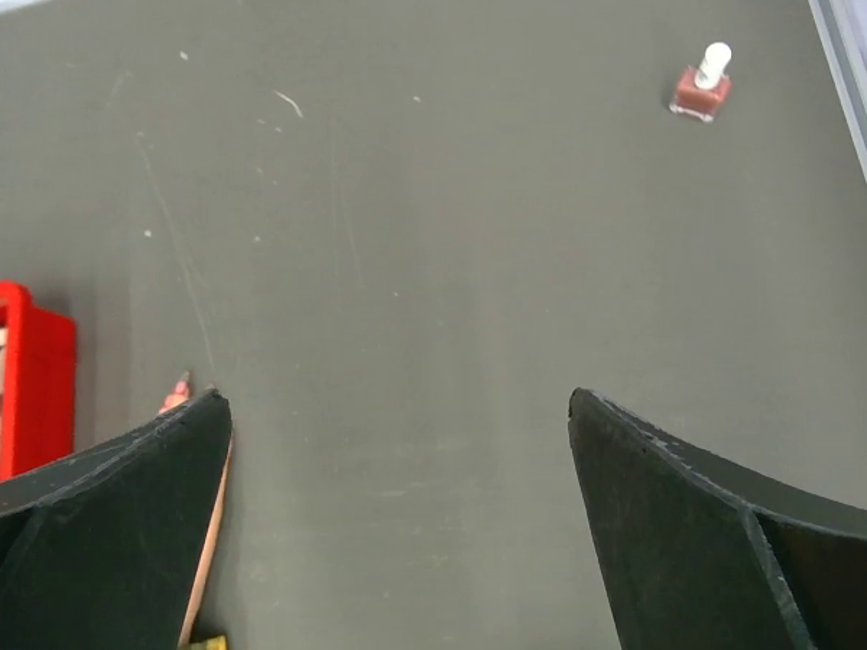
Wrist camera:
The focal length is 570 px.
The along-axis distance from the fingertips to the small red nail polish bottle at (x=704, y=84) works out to 31.1 centimeters.
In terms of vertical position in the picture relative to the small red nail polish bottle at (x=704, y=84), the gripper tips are further down.
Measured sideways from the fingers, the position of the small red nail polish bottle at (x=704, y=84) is 21.5 centimeters to the right.
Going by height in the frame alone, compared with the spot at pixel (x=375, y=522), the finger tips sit higher.
